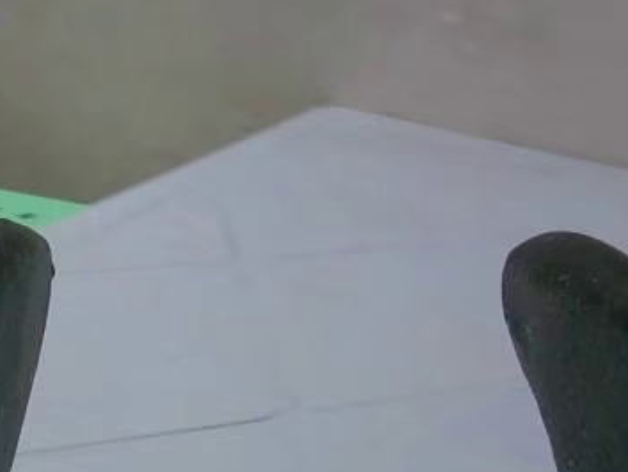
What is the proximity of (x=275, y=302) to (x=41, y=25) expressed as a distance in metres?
0.59

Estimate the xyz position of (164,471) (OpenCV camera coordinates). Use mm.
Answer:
(-45, 69, 211)

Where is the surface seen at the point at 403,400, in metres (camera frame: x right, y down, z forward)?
(0.030, 0.057, 0.259)

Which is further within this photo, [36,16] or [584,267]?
[36,16]

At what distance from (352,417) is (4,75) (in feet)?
2.32

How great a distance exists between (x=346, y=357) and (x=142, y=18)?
56.8cm

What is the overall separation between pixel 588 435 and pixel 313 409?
0.552 ft

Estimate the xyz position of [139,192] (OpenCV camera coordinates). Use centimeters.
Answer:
(-10.1, -2.6, 40.7)

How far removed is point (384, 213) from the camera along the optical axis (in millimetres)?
417

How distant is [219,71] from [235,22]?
0.173 feet

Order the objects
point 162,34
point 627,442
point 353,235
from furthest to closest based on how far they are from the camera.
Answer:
1. point 162,34
2. point 353,235
3. point 627,442

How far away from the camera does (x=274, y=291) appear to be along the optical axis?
0.32 metres

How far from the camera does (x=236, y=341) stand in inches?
10.94

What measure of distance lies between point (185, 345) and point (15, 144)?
646mm

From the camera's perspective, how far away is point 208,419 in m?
0.23

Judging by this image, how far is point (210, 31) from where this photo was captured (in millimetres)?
728

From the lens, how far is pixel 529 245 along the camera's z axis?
0.10 meters

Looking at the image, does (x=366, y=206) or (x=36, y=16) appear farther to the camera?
(x=36, y=16)

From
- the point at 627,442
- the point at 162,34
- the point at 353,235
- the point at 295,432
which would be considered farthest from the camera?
the point at 162,34

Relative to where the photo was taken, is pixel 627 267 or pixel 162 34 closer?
pixel 627 267

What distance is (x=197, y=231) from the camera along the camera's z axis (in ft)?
1.20

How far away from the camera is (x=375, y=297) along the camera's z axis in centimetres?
32.5

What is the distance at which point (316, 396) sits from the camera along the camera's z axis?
25.4cm
